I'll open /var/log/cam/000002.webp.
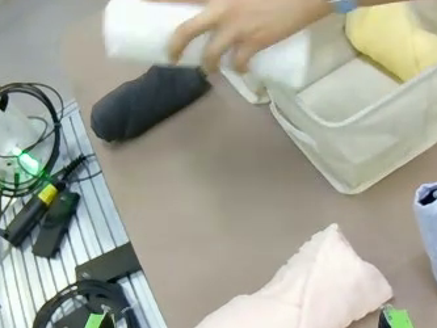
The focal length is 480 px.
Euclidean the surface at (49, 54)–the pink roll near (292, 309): 286.8 centimetres
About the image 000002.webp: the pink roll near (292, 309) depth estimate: 46.2 centimetres
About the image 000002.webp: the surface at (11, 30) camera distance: 343.3 centimetres
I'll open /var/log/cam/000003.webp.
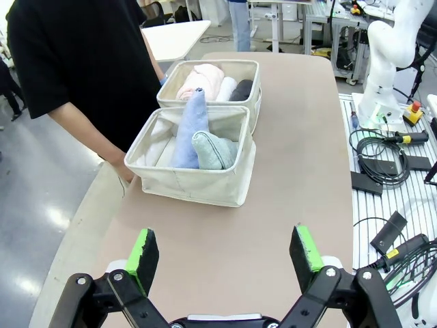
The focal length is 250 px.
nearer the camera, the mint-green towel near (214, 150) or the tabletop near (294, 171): the mint-green towel
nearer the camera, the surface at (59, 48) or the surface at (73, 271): the surface at (59, 48)
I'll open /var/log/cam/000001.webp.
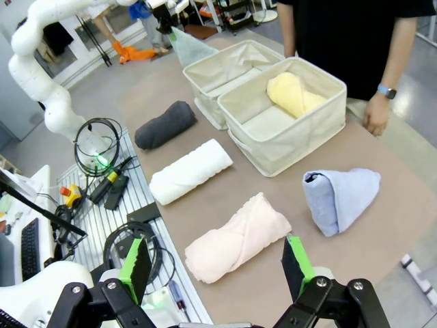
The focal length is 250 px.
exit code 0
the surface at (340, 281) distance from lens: 42.9 centimetres
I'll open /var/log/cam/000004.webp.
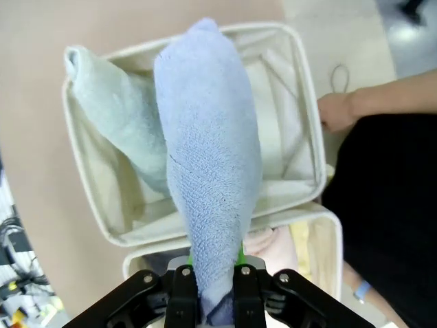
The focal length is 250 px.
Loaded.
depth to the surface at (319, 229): 32.5 centimetres
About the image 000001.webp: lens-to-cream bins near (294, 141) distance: 54.6 centimetres
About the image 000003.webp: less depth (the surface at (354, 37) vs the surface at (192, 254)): the surface at (192, 254)
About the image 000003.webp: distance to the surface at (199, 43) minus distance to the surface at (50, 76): 306.9 centimetres
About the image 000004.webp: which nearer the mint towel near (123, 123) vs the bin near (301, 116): the mint towel
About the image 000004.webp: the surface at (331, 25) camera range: 119.6 centimetres
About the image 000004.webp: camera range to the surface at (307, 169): 32.1 centimetres
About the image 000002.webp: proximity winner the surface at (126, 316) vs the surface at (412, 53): the surface at (412, 53)
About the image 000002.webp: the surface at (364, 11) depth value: 66.1 centimetres
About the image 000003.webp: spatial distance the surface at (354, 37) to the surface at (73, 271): 336.4 centimetres
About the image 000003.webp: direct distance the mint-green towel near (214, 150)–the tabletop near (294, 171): 24.7 centimetres
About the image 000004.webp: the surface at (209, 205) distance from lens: 11.2 centimetres
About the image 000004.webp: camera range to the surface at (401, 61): 125.7 centimetres
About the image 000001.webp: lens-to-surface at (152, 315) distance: 61.3 centimetres
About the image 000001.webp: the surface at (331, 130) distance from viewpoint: 59.9 centimetres
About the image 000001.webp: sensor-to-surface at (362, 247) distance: 45.1 centimetres
